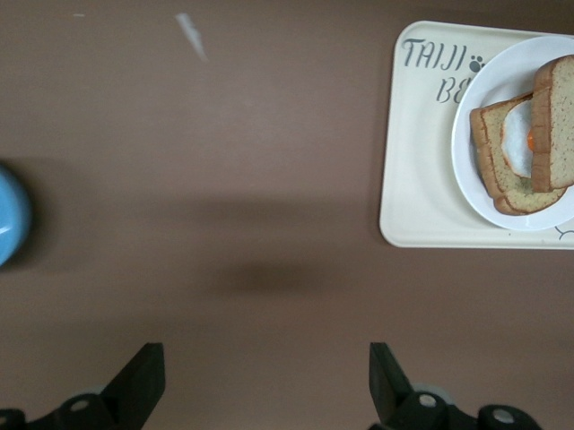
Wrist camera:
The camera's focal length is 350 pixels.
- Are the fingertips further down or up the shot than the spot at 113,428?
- up
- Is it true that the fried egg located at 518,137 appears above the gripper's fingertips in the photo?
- yes
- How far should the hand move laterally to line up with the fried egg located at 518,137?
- 27.3 cm right
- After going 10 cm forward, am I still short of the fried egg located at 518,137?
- yes
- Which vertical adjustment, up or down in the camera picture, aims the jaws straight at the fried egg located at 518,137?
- up
